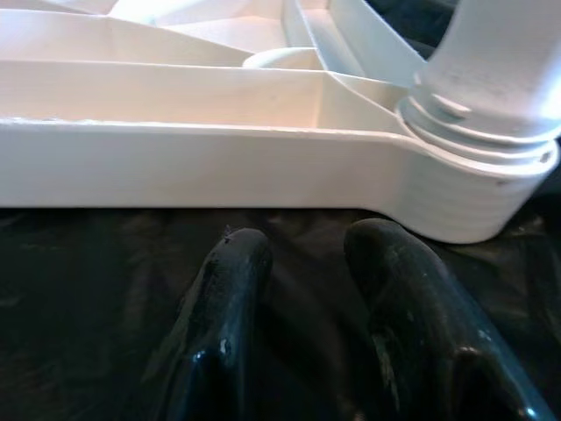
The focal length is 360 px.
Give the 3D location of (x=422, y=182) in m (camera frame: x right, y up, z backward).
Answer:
(0.053, 0.009, -0.134)

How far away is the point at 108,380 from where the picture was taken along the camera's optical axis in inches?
3.63

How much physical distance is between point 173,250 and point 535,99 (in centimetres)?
12.5

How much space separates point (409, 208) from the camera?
5.49 inches

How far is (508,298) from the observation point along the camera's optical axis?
12.1 centimetres

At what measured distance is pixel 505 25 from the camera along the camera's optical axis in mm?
101

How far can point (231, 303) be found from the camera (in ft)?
0.205

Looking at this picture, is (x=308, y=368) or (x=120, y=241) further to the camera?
(x=120, y=241)

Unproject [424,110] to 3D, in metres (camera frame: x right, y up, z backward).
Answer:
(0.050, 0.034, -0.124)

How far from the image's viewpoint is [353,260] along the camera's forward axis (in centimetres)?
9.8

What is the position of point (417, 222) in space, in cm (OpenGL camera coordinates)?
(5.3, -0.6, -13.8)

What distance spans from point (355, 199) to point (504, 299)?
0.062m

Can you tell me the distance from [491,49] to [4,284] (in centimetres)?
16.8

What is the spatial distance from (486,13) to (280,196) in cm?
8.8

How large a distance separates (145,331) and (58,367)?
0.023 m

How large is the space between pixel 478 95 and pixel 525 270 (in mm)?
69

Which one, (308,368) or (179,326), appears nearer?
(179,326)

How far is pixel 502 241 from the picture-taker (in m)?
0.140

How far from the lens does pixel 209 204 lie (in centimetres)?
14.1

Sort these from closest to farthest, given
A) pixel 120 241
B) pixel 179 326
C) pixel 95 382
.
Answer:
pixel 179 326 → pixel 95 382 → pixel 120 241

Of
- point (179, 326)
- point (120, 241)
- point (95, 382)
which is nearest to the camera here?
point (179, 326)

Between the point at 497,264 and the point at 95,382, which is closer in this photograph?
the point at 95,382

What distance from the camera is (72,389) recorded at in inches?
3.54
